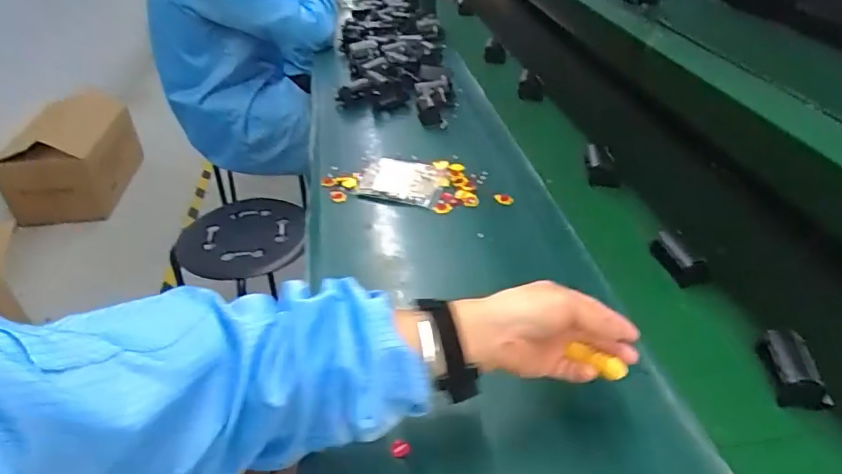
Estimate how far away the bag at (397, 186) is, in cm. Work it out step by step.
Endpoints: (359, 173), (442, 189)
Actual span ≈ 13.1 cm
Span in the image = sqrt((442 - 359)^2 + (189 - 173)^2) = 85 px
Focal length ≈ 520 px
Depth = focal length * actual span / span in the image = 520 * 13.1 / 85 = 80.1 cm
